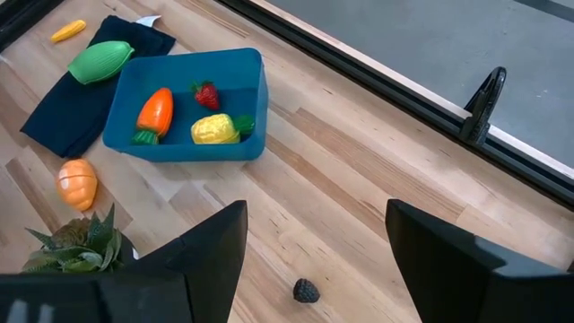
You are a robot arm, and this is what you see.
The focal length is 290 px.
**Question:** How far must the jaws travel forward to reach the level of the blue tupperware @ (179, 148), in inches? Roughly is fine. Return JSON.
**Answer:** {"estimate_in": 8}

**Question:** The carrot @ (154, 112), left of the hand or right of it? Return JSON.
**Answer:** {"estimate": "left"}

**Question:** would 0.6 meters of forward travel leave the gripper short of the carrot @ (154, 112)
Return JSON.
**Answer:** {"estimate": false}

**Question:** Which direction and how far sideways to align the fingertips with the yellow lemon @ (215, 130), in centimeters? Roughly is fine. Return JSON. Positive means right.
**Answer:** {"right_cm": -10}

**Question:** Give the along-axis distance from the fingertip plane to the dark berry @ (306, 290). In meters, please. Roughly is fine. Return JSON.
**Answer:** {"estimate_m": 0.13}

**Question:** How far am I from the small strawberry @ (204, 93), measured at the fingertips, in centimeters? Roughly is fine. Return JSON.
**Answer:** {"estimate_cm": 32}

